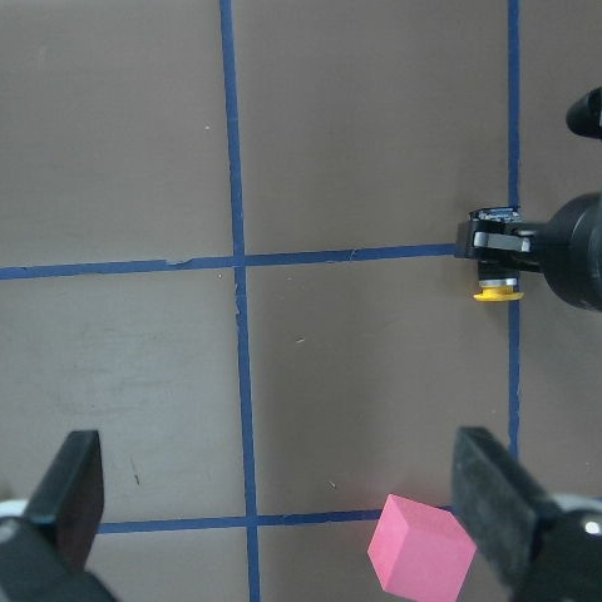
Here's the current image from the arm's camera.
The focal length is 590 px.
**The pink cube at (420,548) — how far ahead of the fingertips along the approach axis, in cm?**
Approx. 26.5 centimeters

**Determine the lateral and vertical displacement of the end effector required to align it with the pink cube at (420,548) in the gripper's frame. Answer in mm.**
Right by 129 millimeters and down by 216 millimeters

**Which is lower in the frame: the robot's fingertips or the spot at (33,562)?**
The spot at (33,562)

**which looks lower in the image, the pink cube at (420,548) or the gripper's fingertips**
The pink cube at (420,548)

